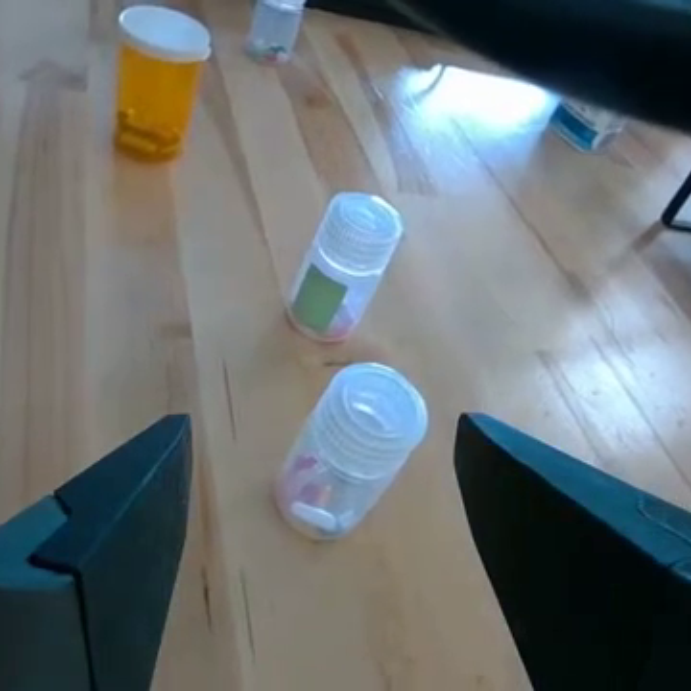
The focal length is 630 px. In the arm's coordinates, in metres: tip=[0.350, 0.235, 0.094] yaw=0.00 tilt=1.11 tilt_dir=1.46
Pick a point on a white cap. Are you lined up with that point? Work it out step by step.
White cap: at (371, 415)
Spot straight below the gripper: (238, 652)
Error right in the image ≈ 0.027 m
Error up in the image ≈ 0.052 m
Image right, in the arm's axes = (cos(yaw), sin(yaw)) = (cos(0.00), sin(0.00)) = (1.000, 0.000)
Image up, in the arm's axes = (-sin(yaw), cos(yaw)) = (0.000, 1.000)
Move = error right × image right + error up × image up = 0.027 × (1.000, 0.000) + 0.052 × (0.000, 1.000) = (0.027, 0.052) m
Target = tip + move = (0.350, 0.235) + (0.027, 0.052) = (0.377, 0.287) m
Length of the move = √(0.027² + 0.052²) = 0.059 m
Lined up (within 0.02 m)? 0.059 ≥ 0.02, so no
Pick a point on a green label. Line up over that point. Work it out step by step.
Green label: at (319, 294)
Spot straight below the gripper: (238, 652)
Error right in the image ≈ 0.024 m
Error up in the image ≈ 0.142 m
Image right, in the arm's axes = (cos(yaw), sin(yaw)) = (cos(0.00), sin(0.00)) = (1.000, 0.000)
Image up, in the arm's axes = (-sin(yaw), cos(yaw)) = (0.000, 1.000)
Move = error right × image right + error up × image up = 0.024 × (1.000, 0.000) + 0.142 × (0.000, 1.000) = (0.024, 0.142) m
Target = tip + move = (0.350, 0.235) + (0.024, 0.142) = (0.374, 0.377) m
Length of the move = √(0.024² + 0.142²) = 0.144 m
Lined up before moving (within 0.02 m)? 0.144 ≥ 0.02, so no
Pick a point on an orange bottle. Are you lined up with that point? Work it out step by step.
Orange bottle: at (166, 39)
Spot straight below the gripper: (238, 652)
Error right in the image ≈ -0.062 m
Error up in the image ≈ 0.264 m
Image right, in the arm's axes = (cos(yaw), sin(yaw)) = (cos(0.00), sin(0.00)) = (1.000, 0.000)
Image up, in the arm's axes = (-sin(yaw), cos(yaw)) = (0.000, 1.000)
Move = error right × image right + error up × image up = -0.062 × (1.000, 0.000) + 0.264 × (0.000, 1.000) = (-0.062, 0.264) m
Target = tip + move = (0.350, 0.235) + (-0.062, 0.264) = (0.288, 0.499) m
Length of the move = √((-0.062)² + 0.264²) = 0.271 m
Lined up (within 0.02 m)? 0.271 ≥ 0.02, so no
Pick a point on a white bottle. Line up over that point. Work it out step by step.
White bottle: at (357, 233)
Spot straight below the gripper: (238, 652)
Error right in the image ≈ 0.031 m
Error up in the image ≈ 0.145 m
Image right, in the arm's axes = (cos(yaw), sin(yaw)) = (cos(0.00), sin(0.00)) = (1.000, 0.000)
Image up, in the arm's axes = (-sin(yaw), cos(yaw)) = (0.000, 1.000)
Move = error right × image right + error up × image up = 0.031 × (1.000, 0.000) + 0.145 × (0.000, 1.000) = (0.031, 0.145) m
Target = tip + move = (0.350, 0.235) + (0.031, 0.145) = (0.381, 0.380) m
Length of the move = √(0.031² + 0.145²) = 0.148 m
Lined up before moving (within 0.02 m)? 0.148 ≥ 0.02, so no
